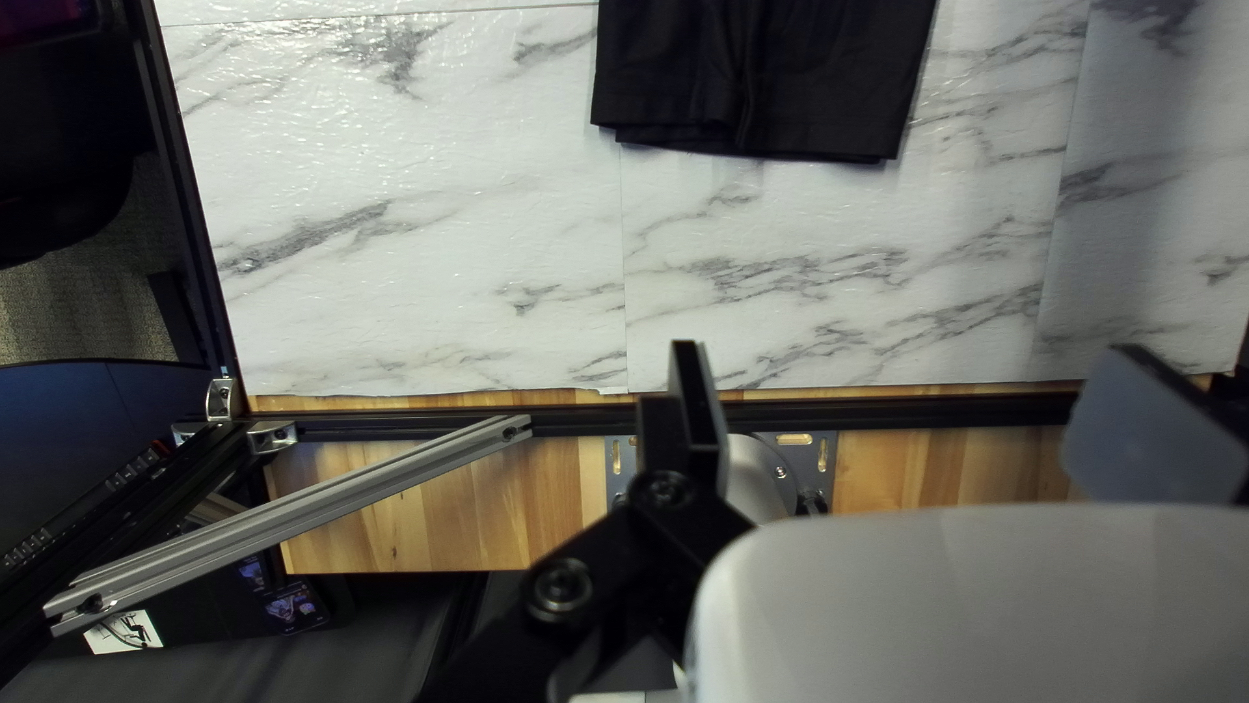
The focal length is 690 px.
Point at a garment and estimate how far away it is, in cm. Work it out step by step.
Pixel: (774, 79)
Edge pixels: (594, 81), (915, 81)
Size in pixels = 915 − 594 = 321 px
Physical size ≈ 20.8 cm
Depth = focal length × physical size ÷ size in pixels = 690 × 20.8 ÷ 321 = 44.7 cm
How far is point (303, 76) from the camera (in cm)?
46.8
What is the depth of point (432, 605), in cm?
104.9
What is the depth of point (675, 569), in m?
0.100
